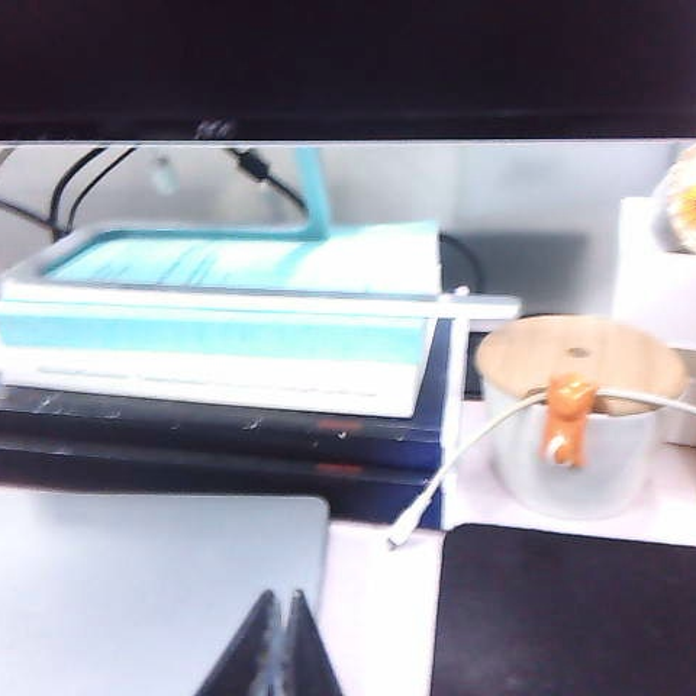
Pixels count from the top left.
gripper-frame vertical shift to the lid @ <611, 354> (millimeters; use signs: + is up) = -104
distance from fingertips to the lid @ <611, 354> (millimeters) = 292
